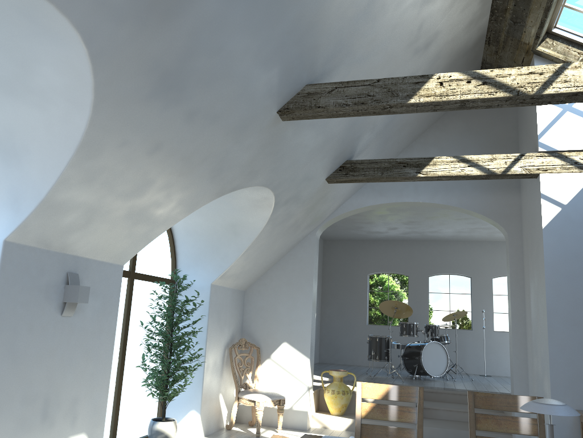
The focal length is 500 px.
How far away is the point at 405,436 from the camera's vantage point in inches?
134

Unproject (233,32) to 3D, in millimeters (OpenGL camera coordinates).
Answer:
(-363, 1169, -3174)

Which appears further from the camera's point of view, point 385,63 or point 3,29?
point 385,63

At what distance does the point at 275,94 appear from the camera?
4.00m

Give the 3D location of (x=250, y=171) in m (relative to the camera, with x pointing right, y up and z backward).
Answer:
(-0.38, 0.44, -4.71)

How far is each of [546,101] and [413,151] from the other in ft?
11.1

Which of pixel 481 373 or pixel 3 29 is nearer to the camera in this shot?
pixel 3 29

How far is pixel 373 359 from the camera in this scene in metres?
9.43

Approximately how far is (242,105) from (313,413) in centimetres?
490

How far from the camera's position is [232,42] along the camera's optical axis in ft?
10.6

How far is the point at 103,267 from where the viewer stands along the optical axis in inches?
167

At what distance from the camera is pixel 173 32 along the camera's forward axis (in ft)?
9.39

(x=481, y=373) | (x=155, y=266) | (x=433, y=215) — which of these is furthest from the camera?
(x=481, y=373)

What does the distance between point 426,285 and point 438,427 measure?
535 cm

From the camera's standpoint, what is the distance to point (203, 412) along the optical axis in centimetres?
604

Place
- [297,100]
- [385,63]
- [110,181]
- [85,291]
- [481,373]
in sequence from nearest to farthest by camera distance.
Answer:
[110,181]
[85,291]
[297,100]
[385,63]
[481,373]

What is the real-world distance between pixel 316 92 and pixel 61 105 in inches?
78.9

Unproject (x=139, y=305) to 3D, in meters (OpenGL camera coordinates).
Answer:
(-1.71, -0.98, -5.69)

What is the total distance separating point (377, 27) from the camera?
4228 millimetres

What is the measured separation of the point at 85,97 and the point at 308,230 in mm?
4613

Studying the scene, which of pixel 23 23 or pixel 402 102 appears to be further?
pixel 402 102

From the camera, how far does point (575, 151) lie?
5378mm

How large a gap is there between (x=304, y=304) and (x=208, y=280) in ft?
4.99
